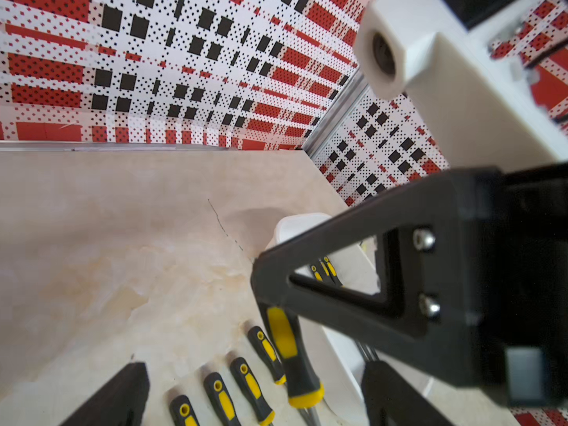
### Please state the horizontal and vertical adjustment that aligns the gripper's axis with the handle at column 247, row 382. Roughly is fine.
left by 1 cm and down by 16 cm

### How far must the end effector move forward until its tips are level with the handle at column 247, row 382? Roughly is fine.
10 cm

